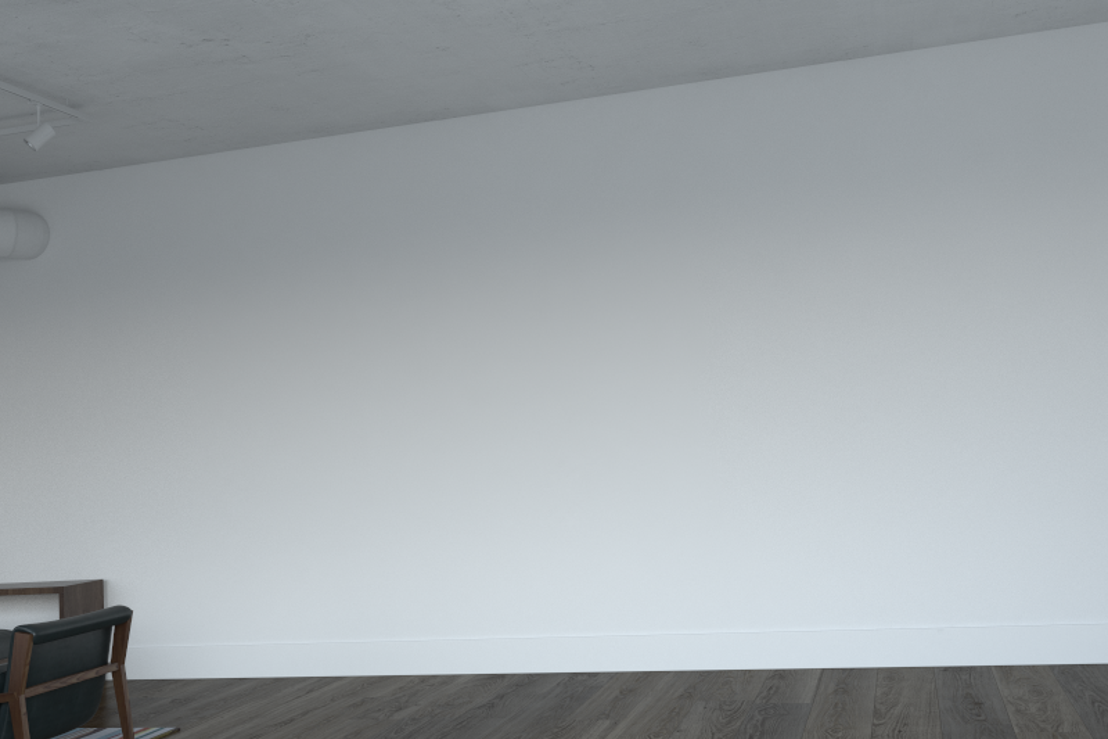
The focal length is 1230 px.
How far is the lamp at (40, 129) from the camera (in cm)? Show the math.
Edge pixels: (41, 104), (27, 146)
True size ≈ 22.2 cm
Size in the image = √((41 − 27)² + (146 − 104)²) = 44 px
Distance from the camera = focal length × true size / size in the image = 1230 × 22.2 / 44 = 620.6 cm
